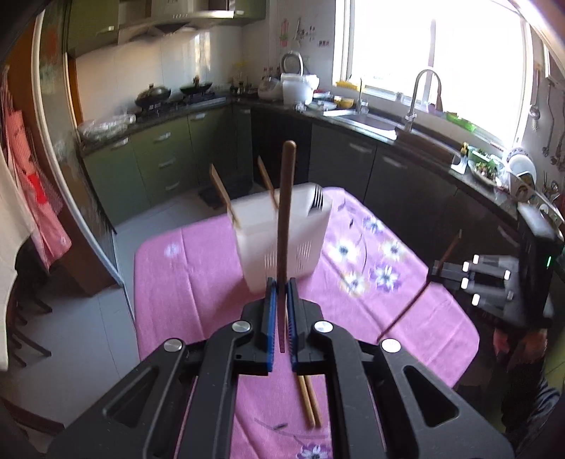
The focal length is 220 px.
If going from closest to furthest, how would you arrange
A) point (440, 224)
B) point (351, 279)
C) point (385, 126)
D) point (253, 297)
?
point (253, 297) < point (351, 279) < point (440, 224) < point (385, 126)

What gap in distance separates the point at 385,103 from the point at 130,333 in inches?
84.05

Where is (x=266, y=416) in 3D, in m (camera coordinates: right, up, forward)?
(-0.020, -0.256, 0.219)

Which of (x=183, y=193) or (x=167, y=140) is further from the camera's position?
(x=183, y=193)

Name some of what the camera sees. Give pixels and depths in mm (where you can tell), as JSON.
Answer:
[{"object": "dark brown chopstick", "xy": [285, 212]}, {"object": "fork", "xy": [318, 200], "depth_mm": 323}, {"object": "white holder", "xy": [262, 247], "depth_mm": 298}]

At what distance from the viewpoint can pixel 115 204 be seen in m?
1.36

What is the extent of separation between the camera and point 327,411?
22.3 cm

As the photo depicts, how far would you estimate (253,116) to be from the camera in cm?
143.1

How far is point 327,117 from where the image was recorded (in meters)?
1.03

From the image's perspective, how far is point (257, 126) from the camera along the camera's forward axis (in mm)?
1456

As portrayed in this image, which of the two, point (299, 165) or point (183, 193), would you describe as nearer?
point (299, 165)

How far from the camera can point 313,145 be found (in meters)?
1.15

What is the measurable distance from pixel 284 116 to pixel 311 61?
753 mm

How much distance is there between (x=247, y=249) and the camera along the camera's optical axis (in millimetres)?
291

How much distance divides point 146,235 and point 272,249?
157.9cm

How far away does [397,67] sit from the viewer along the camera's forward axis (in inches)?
40.07

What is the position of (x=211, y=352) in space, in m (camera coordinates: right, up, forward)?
(-0.023, -0.040, 0.062)

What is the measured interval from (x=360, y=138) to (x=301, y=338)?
1010 millimetres
